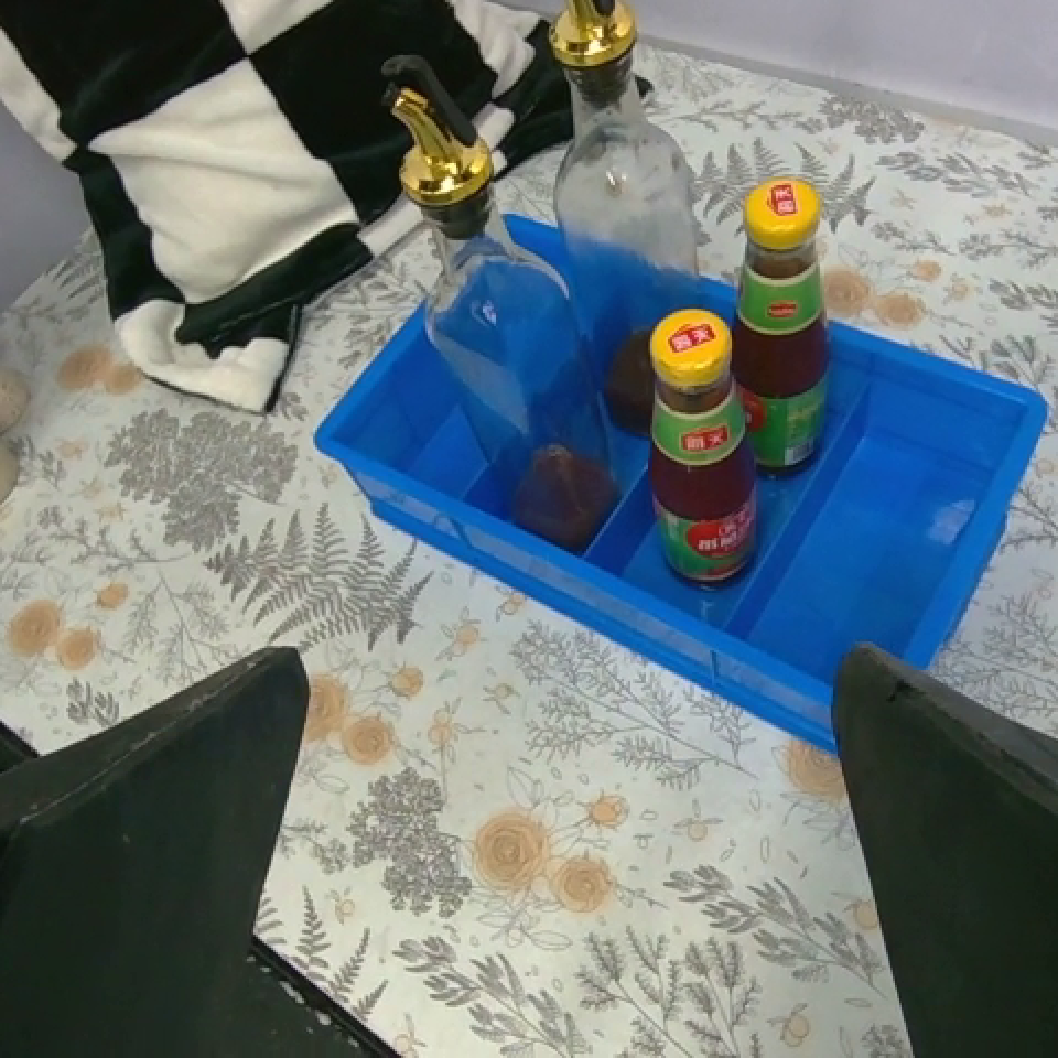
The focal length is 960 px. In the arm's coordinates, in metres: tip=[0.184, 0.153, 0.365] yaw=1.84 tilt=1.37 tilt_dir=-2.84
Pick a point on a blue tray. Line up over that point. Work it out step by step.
Blue tray: pixel (893, 519)
Going straight down, the gripper lands at: (707, 925)
Offset right in the picture ≈ 0.120 m
Offset up in the picture ≈ 0.214 m
Picture right, in the arm's axes = (cos(yaw), sin(yaw)) = (cos(1.84), sin(1.84)) = (-0.266, 0.964)
Picture up, in the arm's axes = (-sin(yaw), cos(yaw)) = (-0.964, -0.266)
Move = offset right × picture right + offset up × picture up = 0.120 × (-0.266, 0.964) + 0.214 × (-0.964, -0.266) = (-0.238, 0.059) m
Target = tip + move = (0.184, 0.153) + (-0.238, 0.059) = (-0.054, 0.212) m
Distance to move = √((-0.238)² + 0.059²) = 0.245 m
Lined up to begin with (within 0.02 m)? 0.245 ≥ 0.02, so no
